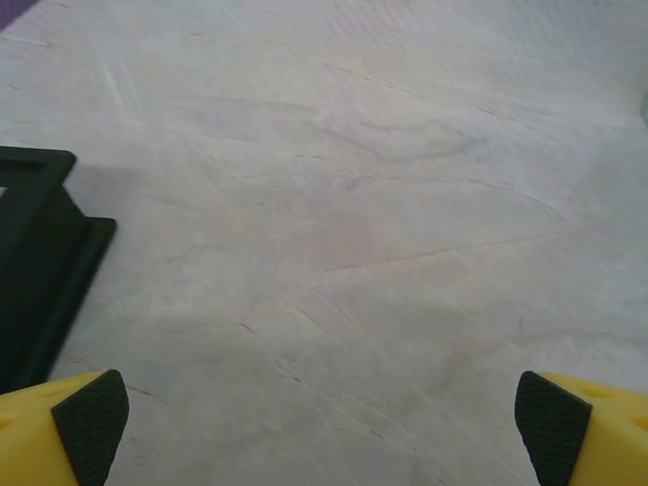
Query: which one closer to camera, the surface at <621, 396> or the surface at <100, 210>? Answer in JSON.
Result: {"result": "surface at <621, 396>"}
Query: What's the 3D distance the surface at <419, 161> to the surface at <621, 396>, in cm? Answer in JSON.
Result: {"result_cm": 15.2}
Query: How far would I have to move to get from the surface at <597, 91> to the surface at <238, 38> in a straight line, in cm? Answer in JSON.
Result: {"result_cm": 24.2}
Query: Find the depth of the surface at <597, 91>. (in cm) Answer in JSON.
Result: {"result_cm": 25.2}
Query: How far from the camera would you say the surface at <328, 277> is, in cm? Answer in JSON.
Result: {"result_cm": 16.6}
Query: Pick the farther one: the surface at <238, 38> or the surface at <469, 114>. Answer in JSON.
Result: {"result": "surface at <238, 38>"}
